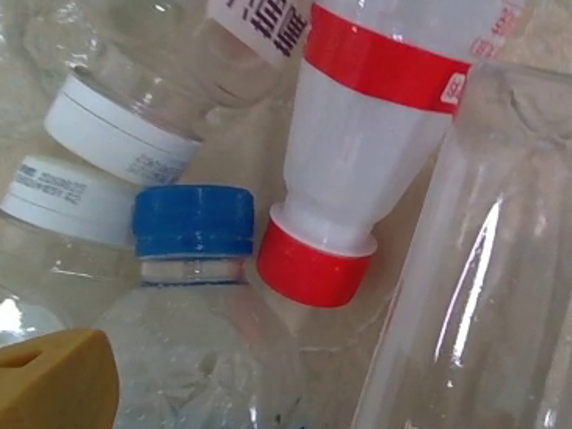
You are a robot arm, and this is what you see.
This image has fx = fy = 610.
**Question:** If the image were rotated 180 degrees, which side of the blue cap located at (199, 219) would the white cap located at (110, 136) be on, left or right?
**Answer:** right

**Question:** If this photo were flipped top to bottom, would the blue cap located at (199, 219) appear to the right or left of the white cap located at (110, 136)?
**Answer:** right

**Question:** Reading the image line by line, starting at the top like a page of text, which of the white cap located at (110, 136) or the blue cap located at (199, 219) comes earlier?
**Answer:** the white cap

